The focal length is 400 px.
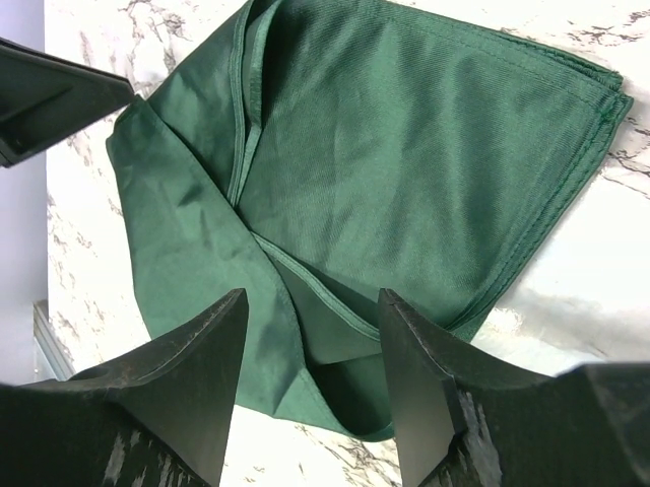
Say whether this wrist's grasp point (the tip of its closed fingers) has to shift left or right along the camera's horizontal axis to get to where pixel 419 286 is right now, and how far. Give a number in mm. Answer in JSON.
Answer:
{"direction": "right", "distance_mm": 49}

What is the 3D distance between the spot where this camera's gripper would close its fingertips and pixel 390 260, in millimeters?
61

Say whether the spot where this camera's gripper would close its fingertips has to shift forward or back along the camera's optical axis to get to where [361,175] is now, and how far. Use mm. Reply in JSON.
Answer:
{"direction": "forward", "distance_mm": 52}

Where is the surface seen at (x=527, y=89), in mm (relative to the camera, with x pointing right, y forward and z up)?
(74, 146, 58)

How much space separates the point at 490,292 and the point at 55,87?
0.882 feet

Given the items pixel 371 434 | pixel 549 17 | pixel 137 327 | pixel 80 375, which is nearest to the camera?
pixel 80 375

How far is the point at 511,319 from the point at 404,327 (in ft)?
0.276

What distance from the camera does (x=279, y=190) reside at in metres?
0.243

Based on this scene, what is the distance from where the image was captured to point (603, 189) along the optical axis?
13.8 cm

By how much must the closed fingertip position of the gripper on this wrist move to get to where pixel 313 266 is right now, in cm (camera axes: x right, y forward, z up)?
(-0.2, 8.4, 0.8)

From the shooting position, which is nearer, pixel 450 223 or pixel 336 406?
pixel 450 223

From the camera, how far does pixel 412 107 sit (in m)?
0.177

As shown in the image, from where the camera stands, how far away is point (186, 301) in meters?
0.298

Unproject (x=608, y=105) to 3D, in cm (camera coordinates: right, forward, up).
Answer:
(9.2, 12.9, 4.6)

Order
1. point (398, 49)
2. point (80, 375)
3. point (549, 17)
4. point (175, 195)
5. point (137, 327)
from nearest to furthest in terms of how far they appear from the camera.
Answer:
point (80, 375) < point (549, 17) < point (398, 49) < point (175, 195) < point (137, 327)

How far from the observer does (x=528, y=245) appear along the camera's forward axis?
15.3cm

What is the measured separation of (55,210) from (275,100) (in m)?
0.459

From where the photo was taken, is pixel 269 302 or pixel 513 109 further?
pixel 269 302

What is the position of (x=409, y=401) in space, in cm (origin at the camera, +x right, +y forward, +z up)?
(1.9, 9.3, -3.7)

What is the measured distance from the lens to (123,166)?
0.305m

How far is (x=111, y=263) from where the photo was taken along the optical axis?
434 millimetres

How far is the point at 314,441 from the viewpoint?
0.833 ft

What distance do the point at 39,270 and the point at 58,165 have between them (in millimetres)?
243

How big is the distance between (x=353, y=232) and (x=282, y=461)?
0.587 ft

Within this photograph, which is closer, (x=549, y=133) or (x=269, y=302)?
(x=549, y=133)

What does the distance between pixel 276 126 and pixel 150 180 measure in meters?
0.117

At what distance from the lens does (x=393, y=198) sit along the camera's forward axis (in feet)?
0.624
